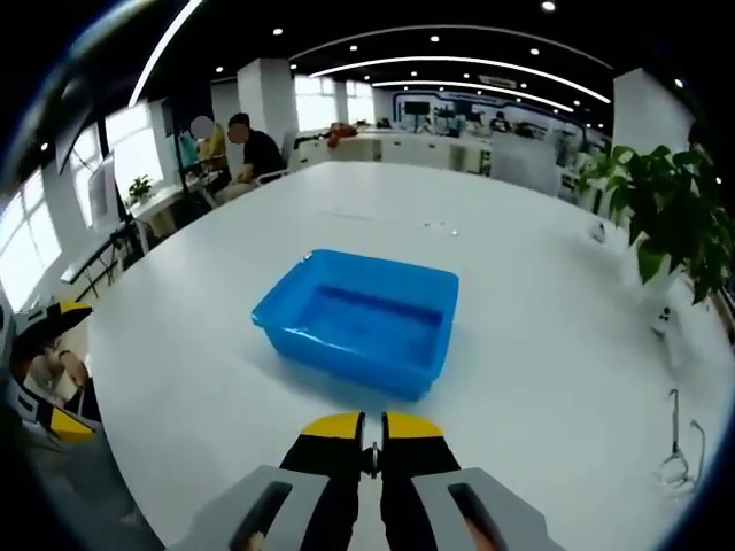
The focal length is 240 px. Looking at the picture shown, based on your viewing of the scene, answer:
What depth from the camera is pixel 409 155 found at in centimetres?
230.0

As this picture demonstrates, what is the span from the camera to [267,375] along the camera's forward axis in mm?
209

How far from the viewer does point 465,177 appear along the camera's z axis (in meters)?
0.749

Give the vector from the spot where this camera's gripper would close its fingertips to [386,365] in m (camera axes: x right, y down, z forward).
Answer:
(0.007, -0.012, 0.036)

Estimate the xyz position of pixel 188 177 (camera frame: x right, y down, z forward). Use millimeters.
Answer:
(-1776, -1138, 1671)

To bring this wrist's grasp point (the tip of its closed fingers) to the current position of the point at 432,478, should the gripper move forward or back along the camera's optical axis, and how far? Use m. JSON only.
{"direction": "back", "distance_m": 0.074}

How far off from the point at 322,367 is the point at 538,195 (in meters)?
0.876

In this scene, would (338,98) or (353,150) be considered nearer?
(353,150)

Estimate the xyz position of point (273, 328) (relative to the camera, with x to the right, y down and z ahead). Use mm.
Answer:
(-81, 30, 192)

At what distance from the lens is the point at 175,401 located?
17.7 cm

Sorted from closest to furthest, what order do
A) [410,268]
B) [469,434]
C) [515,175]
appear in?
[469,434], [410,268], [515,175]

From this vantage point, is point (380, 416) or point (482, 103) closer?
point (380, 416)

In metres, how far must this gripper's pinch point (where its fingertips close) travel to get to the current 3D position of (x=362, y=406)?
0.070

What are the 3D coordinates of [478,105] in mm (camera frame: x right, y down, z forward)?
(2261, -3967, 3565)

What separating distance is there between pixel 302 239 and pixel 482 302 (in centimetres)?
31.4

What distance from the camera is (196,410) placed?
0.173 metres

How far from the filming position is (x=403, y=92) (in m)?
4.340

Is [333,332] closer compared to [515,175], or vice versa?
[333,332]

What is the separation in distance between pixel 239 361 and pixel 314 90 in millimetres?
6159

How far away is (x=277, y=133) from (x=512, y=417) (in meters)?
4.477

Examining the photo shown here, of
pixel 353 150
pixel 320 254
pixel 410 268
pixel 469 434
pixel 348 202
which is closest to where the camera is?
pixel 469 434

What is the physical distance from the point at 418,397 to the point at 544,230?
49.6 cm

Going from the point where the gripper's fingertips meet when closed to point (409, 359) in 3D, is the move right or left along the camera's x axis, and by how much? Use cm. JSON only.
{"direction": "right", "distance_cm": 3.2}

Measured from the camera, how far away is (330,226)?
0.448 m

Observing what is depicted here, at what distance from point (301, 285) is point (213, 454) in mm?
200

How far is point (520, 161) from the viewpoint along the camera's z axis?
1096mm

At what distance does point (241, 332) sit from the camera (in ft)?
0.827
